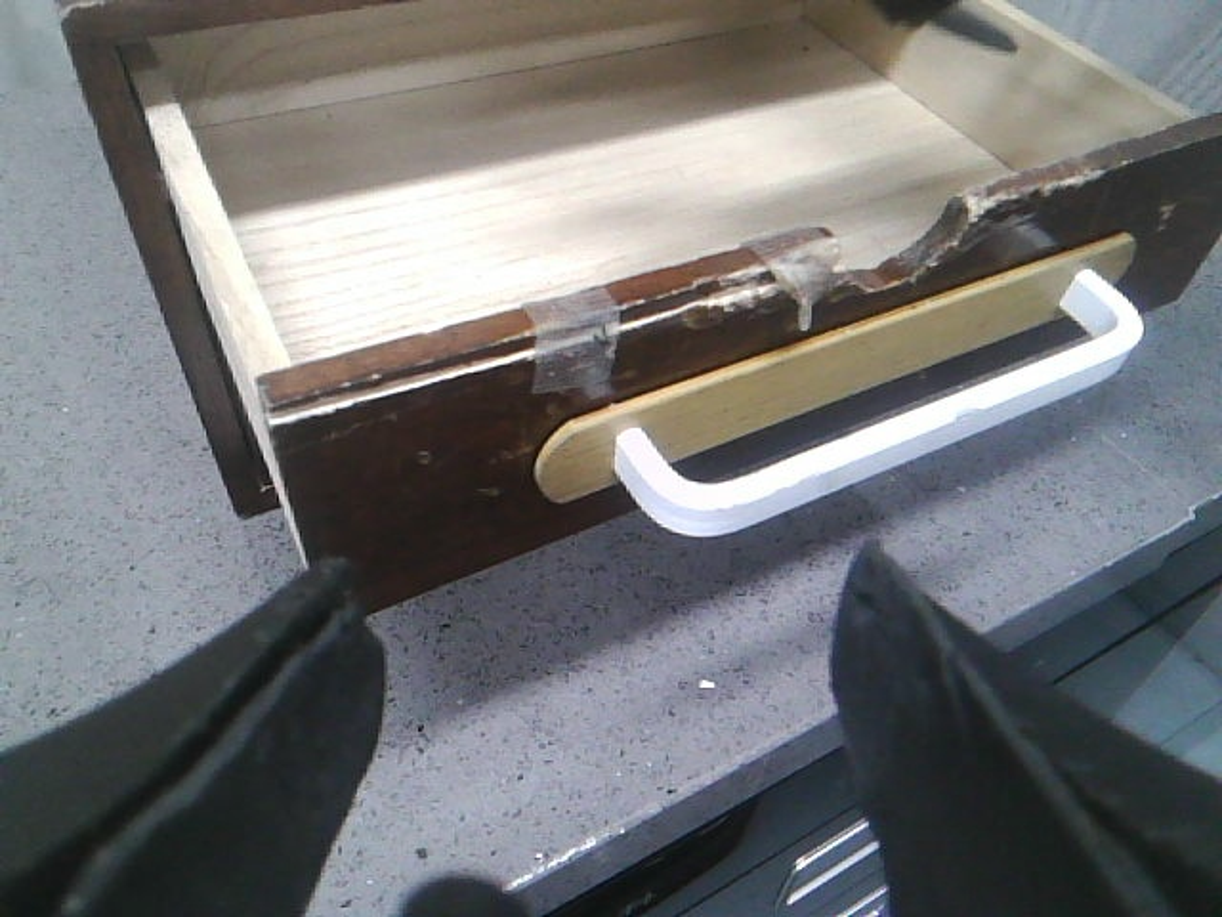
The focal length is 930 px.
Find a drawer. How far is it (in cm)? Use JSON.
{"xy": [447, 230], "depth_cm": 34.1}
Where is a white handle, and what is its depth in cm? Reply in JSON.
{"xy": [690, 507], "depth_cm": 21.6}
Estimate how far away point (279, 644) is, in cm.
8.7
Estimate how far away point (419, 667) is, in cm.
34.6
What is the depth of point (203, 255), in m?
0.232
